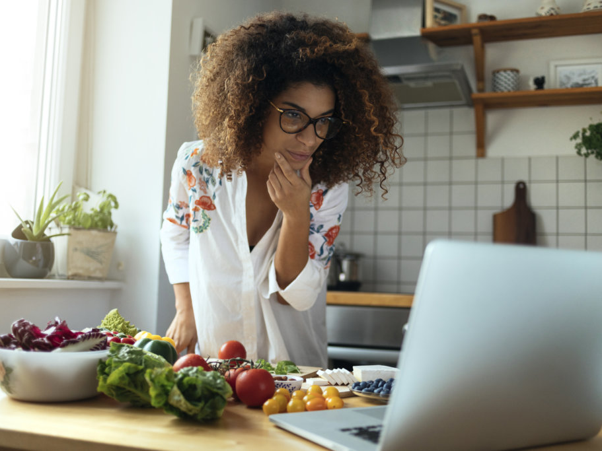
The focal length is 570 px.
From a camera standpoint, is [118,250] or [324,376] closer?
[324,376]

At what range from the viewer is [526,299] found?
0.48m

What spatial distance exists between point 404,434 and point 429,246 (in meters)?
0.17

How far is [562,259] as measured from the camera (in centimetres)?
49

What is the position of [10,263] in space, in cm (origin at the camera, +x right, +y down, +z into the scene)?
(-83, 11, 164)

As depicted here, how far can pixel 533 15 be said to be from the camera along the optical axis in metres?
2.79

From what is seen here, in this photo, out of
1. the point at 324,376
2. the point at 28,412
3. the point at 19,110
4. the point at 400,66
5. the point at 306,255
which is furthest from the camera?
the point at 400,66

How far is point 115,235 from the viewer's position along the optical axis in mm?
1896

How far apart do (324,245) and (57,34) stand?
1.32 meters

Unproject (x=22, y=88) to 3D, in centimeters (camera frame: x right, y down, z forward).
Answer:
(-91, -45, 187)

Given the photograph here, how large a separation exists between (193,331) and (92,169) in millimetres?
960

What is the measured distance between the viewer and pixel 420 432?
485mm

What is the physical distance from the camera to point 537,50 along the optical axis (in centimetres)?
280

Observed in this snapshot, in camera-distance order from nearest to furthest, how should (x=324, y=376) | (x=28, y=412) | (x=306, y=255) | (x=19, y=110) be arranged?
(x=28, y=412)
(x=324, y=376)
(x=306, y=255)
(x=19, y=110)

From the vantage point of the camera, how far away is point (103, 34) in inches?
83.9

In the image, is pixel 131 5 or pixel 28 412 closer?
pixel 28 412

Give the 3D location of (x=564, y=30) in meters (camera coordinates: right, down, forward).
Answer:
(1.25, -0.93, 2.67)

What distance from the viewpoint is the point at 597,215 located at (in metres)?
2.65

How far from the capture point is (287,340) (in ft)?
4.73

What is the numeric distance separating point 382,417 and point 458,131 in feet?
8.08

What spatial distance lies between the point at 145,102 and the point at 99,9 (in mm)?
421

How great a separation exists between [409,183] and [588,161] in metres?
0.86
